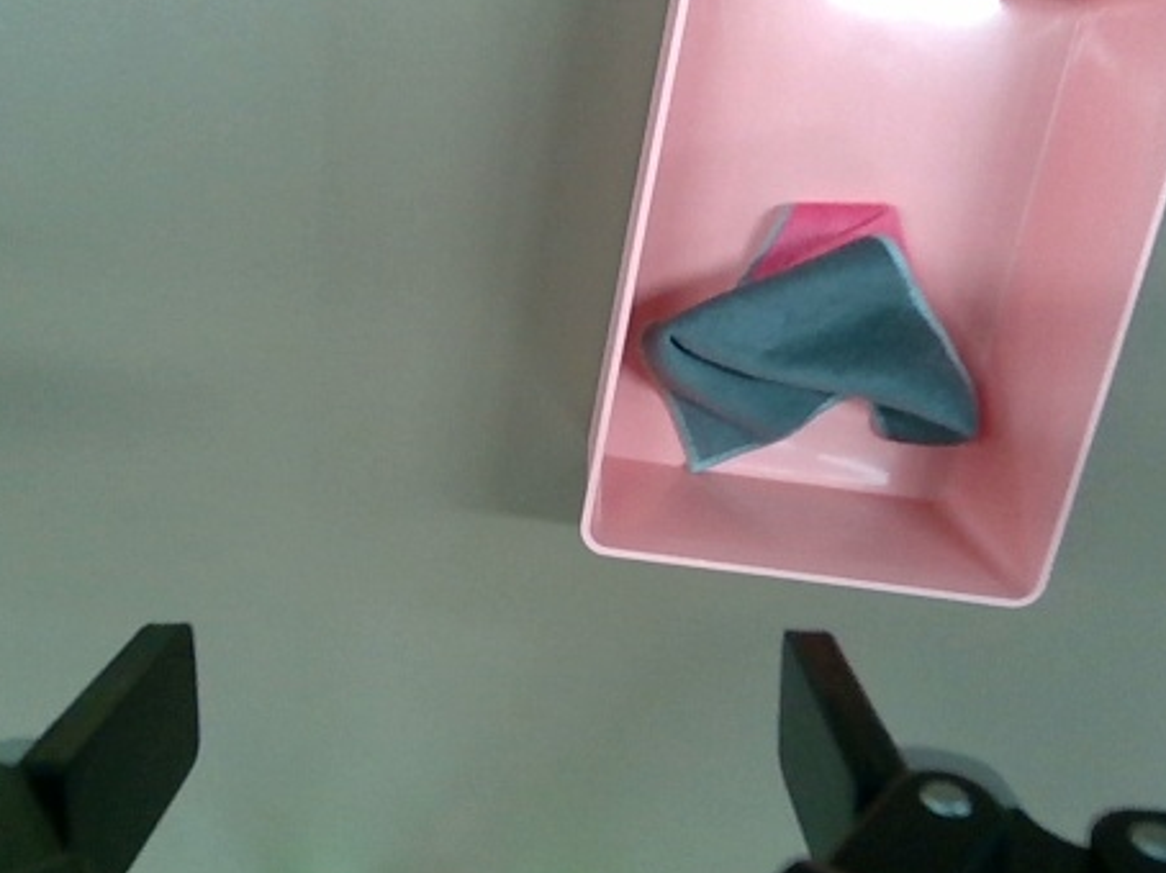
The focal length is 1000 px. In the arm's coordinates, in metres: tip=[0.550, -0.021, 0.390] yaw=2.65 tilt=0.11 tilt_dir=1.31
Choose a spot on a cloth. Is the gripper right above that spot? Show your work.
Cloth: at (828, 324)
Spot straight below the gripper: (518, 240)
Offset right in the image ≈ 0.169 m
Offset up in the image ≈ -0.044 m
Image right, in the arm's axes = (cos(yaw), sin(yaw)) = (cos(2.65), sin(2.65)) = (-0.882, 0.472)
Image up, in the arm's axes = (-sin(yaw), cos(yaw)) = (-0.472, -0.882)
Move = offset right × image right + offset up × image up = 0.169 × (-0.882, 0.472) + (-0.044) × (-0.472, -0.882) = (-0.128, 0.119) m
New position = tip + move = (0.550, -0.021) + (-0.128, 0.119) = (0.422, 0.098) m
Distance to move = √((-0.128)² + 0.119²) = 0.175 m
Lined up (within 0.02 m)? 0.175 ≥ 0.02, so no
